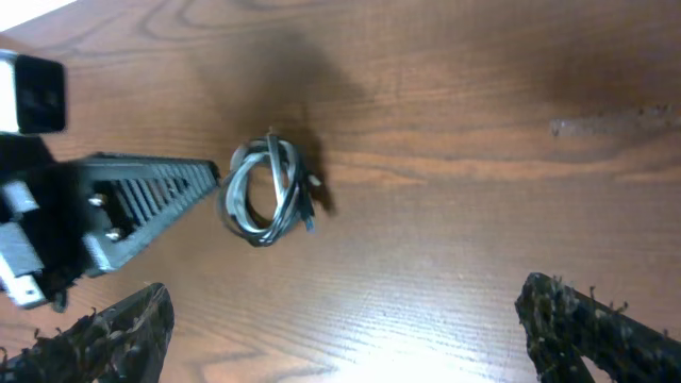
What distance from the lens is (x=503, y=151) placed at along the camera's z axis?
0.29 m

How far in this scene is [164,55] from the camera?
0.50 m

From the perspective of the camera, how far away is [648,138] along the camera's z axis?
0.815 feet

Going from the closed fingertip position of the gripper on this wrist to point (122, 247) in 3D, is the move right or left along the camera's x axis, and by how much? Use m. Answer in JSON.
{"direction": "left", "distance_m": 0.120}

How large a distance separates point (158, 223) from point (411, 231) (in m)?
0.21

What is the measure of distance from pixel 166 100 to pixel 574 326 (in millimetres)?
526

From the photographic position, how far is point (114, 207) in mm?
191

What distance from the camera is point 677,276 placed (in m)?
0.23

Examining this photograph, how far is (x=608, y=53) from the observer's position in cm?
26.6

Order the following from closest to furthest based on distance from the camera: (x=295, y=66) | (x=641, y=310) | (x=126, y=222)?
(x=126, y=222), (x=641, y=310), (x=295, y=66)

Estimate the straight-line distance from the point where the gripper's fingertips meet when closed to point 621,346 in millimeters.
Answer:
62

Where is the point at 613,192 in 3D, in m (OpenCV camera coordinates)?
(0.205, 0.002, 0.254)

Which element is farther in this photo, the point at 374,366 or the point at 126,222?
the point at 374,366

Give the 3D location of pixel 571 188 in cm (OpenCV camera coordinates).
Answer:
(18.1, -0.1, 26.5)

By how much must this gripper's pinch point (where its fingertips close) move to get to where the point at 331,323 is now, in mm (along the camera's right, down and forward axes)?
(-5, 96, 242)

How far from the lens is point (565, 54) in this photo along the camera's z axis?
0.28m

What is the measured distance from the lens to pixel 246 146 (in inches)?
15.48

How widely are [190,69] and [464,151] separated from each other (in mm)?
377

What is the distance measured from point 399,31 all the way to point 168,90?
1.089 ft

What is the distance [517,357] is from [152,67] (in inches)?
22.46

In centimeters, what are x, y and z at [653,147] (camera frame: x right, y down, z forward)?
(22.8, -3.1, 24.7)

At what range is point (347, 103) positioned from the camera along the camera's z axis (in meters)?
0.36

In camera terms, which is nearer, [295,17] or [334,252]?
[334,252]

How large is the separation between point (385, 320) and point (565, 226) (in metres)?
0.17

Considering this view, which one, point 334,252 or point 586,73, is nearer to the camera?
point 586,73

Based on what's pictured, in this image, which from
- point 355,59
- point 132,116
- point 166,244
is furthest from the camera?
point 132,116

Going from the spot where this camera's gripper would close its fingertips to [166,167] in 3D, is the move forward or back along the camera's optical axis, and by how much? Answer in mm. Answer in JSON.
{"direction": "forward", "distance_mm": 101}
